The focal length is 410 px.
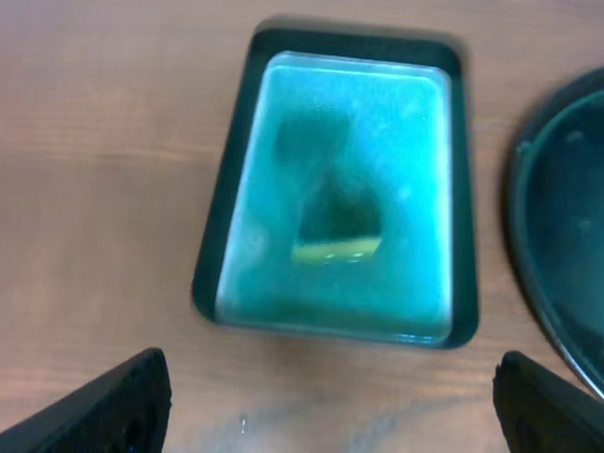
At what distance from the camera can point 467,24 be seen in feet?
1.336

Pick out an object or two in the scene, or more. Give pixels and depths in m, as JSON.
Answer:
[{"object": "green sponge", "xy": [336, 227], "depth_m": 0.293}, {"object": "rectangular teal dish", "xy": [463, 189], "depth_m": 0.326}]

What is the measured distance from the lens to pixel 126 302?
305 millimetres

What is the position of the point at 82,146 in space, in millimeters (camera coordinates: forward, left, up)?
(359, 185, 68)

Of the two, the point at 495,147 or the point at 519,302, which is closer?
the point at 519,302

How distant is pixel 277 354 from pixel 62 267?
0.572ft

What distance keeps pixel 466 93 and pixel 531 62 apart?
0.298 ft

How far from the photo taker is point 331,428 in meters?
0.266

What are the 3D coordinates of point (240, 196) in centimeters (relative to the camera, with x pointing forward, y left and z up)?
(33.0, 4.8, 2.4)

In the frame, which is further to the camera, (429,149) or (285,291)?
(429,149)

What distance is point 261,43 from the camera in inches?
14.88

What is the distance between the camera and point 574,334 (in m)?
0.280

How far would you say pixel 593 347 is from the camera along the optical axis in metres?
0.276

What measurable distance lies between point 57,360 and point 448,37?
1.436ft

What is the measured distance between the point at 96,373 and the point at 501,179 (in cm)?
34.3

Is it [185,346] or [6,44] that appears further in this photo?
[6,44]

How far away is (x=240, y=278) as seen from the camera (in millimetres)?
306

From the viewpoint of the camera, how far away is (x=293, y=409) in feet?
0.892
